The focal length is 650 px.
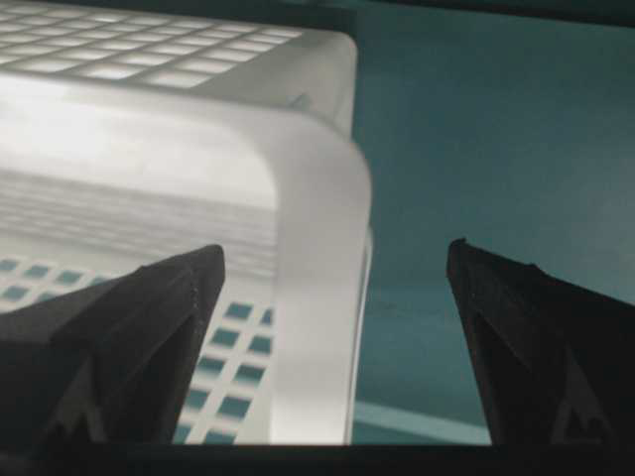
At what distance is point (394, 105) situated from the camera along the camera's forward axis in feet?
0.744

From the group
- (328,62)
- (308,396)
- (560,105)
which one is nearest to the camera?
(308,396)

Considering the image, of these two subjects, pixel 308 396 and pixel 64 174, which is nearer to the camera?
pixel 308 396

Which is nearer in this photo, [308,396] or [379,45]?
[308,396]

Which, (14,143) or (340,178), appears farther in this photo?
(14,143)

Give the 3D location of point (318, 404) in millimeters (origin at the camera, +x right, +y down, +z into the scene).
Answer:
(1, 35, 143)

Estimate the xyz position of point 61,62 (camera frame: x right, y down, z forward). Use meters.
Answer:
(-0.057, -0.042, 0.146)

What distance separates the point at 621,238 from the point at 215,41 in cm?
15.7

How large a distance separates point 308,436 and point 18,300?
171 millimetres

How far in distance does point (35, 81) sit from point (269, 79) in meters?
0.047

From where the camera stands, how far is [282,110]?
0.109 metres

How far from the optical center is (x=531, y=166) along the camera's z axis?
226mm

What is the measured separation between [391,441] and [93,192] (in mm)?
179

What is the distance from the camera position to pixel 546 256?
0.242m

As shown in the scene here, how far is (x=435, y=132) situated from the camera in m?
0.228

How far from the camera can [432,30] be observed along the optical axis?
0.211m

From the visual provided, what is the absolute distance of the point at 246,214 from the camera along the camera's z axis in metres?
0.262

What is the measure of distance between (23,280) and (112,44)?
146mm

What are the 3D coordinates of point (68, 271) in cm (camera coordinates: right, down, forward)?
(-10.7, 1.0, 28.2)

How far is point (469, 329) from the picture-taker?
0.149 meters

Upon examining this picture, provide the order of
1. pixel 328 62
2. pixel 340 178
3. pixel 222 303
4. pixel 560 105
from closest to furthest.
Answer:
pixel 340 178
pixel 328 62
pixel 560 105
pixel 222 303

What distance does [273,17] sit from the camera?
0.726ft

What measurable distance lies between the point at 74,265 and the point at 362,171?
20.8 cm
